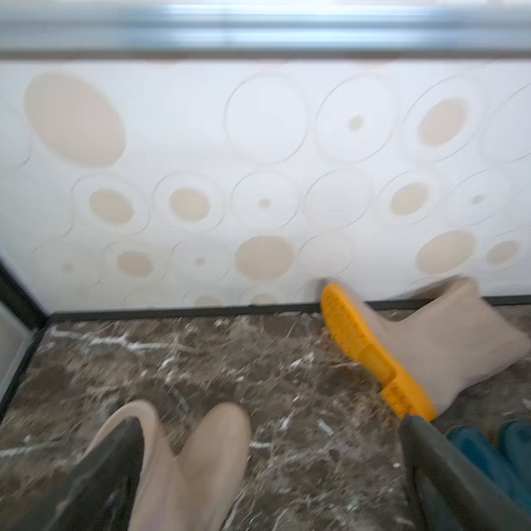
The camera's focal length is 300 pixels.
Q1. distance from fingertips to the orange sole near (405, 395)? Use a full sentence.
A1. The distance from the fingertips to the orange sole near (405, 395) is 0.393 m.

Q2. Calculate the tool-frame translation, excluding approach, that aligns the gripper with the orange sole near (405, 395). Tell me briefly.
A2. Move the gripper 0.189 m right and 0.254 m down.

